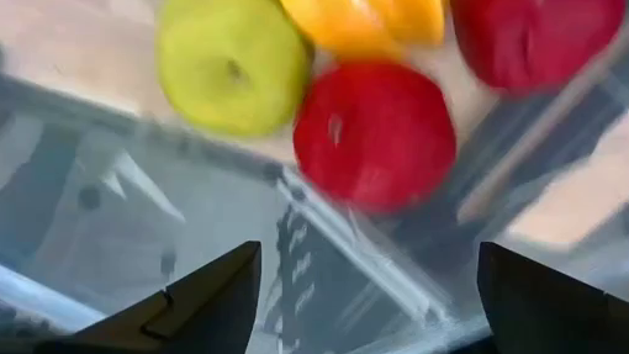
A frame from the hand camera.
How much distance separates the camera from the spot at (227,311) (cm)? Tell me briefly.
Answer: Looks like 8.0 centimeters.
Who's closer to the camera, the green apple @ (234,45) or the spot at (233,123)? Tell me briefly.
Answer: Closer: the green apple @ (234,45)
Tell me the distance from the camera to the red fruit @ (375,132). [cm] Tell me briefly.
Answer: Depth: 15.3 centimeters.
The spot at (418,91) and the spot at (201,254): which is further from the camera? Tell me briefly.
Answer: Looks like the spot at (201,254).
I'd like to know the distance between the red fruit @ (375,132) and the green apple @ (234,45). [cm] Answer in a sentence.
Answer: It comes to 6.1 centimeters.
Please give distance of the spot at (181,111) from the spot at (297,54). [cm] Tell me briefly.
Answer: Straight line: 5.3 centimeters.
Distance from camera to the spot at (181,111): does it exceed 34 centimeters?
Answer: no
